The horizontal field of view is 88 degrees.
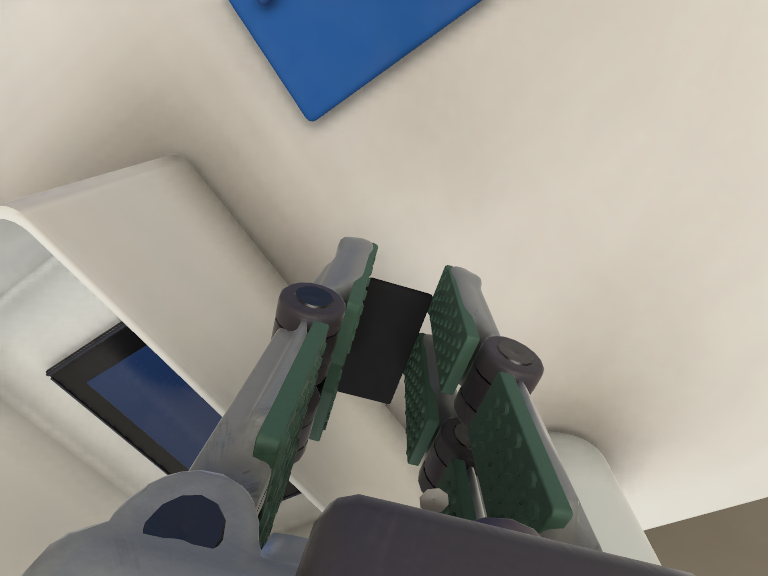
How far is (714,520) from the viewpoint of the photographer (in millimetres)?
1162

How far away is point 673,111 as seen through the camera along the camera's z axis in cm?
19.9

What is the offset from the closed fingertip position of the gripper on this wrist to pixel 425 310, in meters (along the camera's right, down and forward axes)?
(0.013, -0.009, 0.012)

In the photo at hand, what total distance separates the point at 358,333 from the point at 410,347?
2.1 centimetres

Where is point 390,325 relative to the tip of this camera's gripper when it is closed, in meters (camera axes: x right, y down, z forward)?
(0.000, -0.003, 0.015)

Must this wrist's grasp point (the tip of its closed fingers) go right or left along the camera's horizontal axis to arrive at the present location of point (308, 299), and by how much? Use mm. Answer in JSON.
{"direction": "left", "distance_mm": 19}

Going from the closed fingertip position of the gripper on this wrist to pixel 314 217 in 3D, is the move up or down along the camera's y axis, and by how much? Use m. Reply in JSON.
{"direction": "up", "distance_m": 0.059}

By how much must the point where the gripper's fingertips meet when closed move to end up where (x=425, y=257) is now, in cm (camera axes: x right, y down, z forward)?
(2.3, -3.6, 10.8)

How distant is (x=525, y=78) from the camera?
0.196 m

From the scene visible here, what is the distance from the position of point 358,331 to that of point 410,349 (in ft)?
0.071

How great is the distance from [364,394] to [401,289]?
0.051m

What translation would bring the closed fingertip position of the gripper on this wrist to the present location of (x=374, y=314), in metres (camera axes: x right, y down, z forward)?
(-0.006, -0.007, 0.013)

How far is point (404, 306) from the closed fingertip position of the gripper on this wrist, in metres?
0.016

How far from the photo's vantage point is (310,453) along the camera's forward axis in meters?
0.194

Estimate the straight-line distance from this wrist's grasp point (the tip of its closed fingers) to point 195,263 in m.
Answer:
0.108

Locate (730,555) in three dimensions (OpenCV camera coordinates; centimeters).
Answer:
(95.1, 73.4, 108.5)

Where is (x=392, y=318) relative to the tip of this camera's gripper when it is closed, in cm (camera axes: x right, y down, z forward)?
(0.1, -0.6, 1.4)

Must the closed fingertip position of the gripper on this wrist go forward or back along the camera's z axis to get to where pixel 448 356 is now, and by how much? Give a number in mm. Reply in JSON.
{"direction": "back", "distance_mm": 25}

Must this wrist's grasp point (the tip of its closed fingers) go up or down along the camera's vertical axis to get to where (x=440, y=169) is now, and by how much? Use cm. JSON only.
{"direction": "up", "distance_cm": 8.3}

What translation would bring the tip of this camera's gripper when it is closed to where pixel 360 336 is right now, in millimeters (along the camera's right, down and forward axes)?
(-11, 2, 18)
